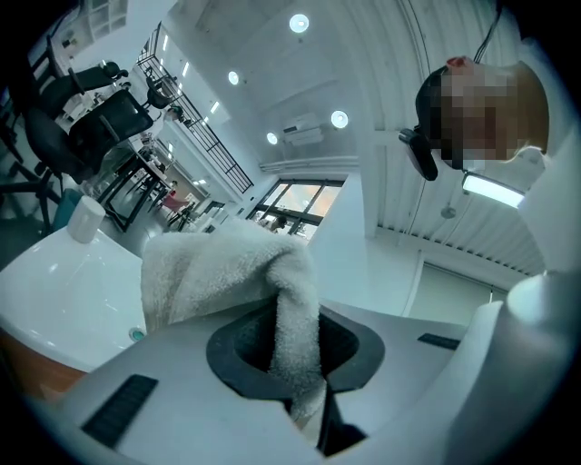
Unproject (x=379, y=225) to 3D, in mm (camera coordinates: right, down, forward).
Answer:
(1737, -84, 2384)

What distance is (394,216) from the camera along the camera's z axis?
195.9 cm

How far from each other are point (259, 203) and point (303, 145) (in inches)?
96.11

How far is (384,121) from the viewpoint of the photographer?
95.8 cm

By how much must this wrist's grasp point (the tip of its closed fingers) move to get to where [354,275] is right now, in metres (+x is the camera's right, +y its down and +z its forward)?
(1.097, 0.730, 2.058)

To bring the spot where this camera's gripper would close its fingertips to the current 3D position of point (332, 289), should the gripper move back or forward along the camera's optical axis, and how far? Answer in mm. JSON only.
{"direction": "forward", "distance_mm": 2075}

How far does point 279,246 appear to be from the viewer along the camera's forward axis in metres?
0.085

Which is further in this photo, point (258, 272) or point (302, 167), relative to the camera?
point (302, 167)

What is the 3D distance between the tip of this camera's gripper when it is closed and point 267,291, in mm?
34

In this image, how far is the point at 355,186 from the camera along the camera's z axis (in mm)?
3221

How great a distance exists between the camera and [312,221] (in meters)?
3.437

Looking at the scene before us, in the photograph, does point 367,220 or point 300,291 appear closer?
point 300,291

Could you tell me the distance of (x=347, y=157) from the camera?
3333 millimetres

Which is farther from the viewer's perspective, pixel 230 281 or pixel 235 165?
pixel 235 165

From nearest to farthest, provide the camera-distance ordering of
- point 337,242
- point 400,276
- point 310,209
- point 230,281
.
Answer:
point 230,281
point 400,276
point 337,242
point 310,209

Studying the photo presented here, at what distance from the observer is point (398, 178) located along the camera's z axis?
1373mm

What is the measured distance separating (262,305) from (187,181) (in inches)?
210.29

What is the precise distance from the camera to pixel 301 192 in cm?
424.5

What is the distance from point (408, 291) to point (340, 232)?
5.366 ft

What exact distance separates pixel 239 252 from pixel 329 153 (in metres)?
4.455

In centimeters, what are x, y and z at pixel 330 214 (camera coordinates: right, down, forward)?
(93.9, -35.1, 307.3)

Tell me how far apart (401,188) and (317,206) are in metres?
2.335

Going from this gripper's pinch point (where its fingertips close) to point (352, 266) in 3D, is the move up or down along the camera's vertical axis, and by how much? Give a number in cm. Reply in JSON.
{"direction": "down", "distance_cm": 59.3}

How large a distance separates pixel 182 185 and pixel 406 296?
6258 mm

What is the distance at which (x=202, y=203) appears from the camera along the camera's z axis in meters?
4.625

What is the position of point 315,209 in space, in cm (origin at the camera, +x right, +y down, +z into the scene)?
(69.0, -56.2, 366.1)

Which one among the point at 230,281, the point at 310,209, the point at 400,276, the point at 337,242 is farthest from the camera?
the point at 310,209
